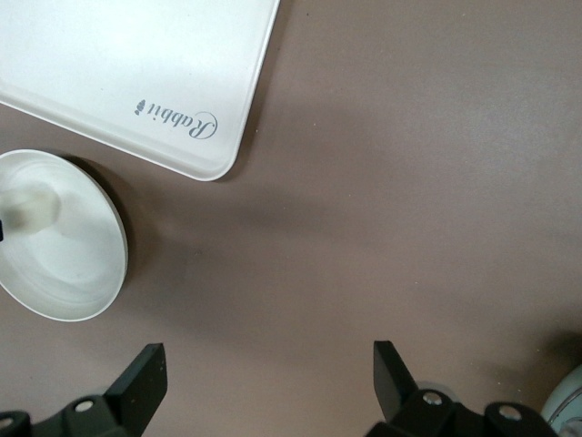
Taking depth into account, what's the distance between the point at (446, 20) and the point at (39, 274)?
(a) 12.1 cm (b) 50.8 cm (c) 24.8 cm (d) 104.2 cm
(b) 50.8 cm
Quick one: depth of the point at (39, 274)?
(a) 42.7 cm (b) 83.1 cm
(a) 42.7 cm
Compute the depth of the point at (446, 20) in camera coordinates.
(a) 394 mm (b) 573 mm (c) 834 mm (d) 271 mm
(d) 271 mm
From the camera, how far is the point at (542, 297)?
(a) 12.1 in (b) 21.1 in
(a) 12.1 in
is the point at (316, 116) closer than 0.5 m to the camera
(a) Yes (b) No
(a) Yes
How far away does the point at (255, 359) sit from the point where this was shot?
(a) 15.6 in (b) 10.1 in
(a) 15.6 in
